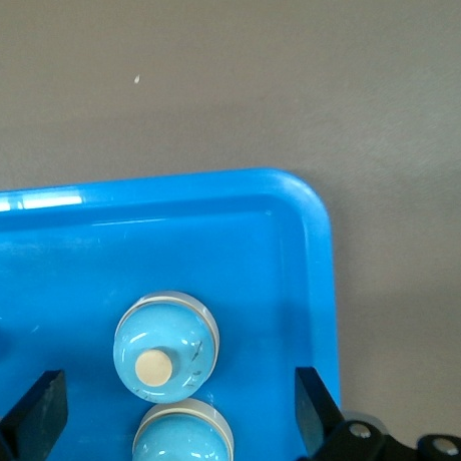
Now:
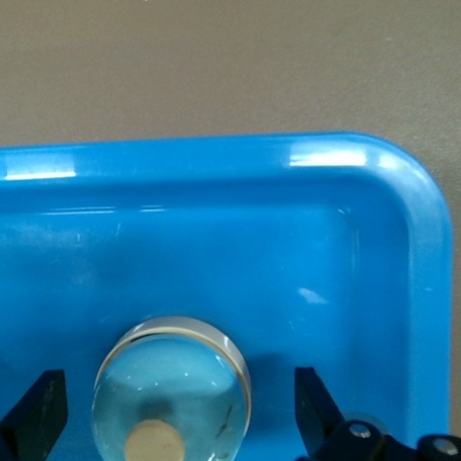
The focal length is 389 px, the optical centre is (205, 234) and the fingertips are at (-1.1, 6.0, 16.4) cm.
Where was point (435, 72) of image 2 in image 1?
[328, 121]
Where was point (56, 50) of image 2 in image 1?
[78, 118]
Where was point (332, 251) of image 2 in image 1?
[265, 241]
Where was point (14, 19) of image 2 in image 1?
[51, 99]
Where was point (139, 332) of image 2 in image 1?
[143, 301]
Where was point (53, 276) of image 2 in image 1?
[84, 267]
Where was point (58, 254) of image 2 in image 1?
[86, 252]
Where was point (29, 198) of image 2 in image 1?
[65, 217]
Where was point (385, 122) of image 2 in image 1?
[297, 156]
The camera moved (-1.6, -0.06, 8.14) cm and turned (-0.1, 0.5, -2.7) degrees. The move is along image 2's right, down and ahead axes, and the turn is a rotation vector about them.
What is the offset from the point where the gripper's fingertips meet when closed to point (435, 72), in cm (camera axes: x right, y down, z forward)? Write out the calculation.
Match in image 1: (328, 121)
Lens distortion: small
With the camera's turn undone = (328, 121) rotated by (0.1, -0.5, 2.7) degrees = (330, 126)
Shift in x = 330 - 435 = -105 px
Pixels from centre = 330 - 205 = 125 px
Depth = (focal length * move right - pixels from centre * move ahead) / shift = (389 * (-1.6) - 125 * 8.14) / (-105) = (-622.4 - 1017.5) / (-105) = -1639.9 / (-105) = 15.6 cm
Right of the camera = (x - centre x) * depth / focal length = (435 - 205) * 15.6 / 389 = 9.2 cm
Down from the camera = (y - centre y) * depth / focal length = (72 - 234) * 15.6 / 389 = -6.5 cm
From the fingertips = (right, down, depth) - fingertips = (9.2, -6.5, 15.6) - (-1.1, 6.0, 16.4) = (10.3, -12.5, -0.8) cm
Is that point where the fingertips would close? no
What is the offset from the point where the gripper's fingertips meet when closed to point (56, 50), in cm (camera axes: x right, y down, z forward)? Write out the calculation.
Match in image 1: (78, 118)
Lens distortion: small
With the camera's turn undone = (78, 118) rotated by (0.1, -0.5, 2.7) degrees = (80, 111)
Shift in y = 111 - 50 = 61 px
Pixels from centre = 111 - 234 = -123 px
Depth = (focal length * move down - pixels from centre * move ahead) / shift = (389 * (-0.06) - (-123) * 8.14) / 61 = (-23.34 - (-1001.22)) / 61 = 977.88 / 61 = 16.0 cm
Right of the camera = (x - centre x) * depth / focal length = (56 - 205) * 16.0 / 389 = -6.1 cm
Down from the camera = (y - centre y) * depth / focal length = (50 - 234) * 16.0 / 389 = -7.6 cm
From the fingertips = (right, down, depth) - fingertips = (-6.1, -7.6, 16.0) - (-1.1, 6.0, 16.4) = (-5.0, -13.6, -0.4) cm
Is that point where the fingertips would close? no
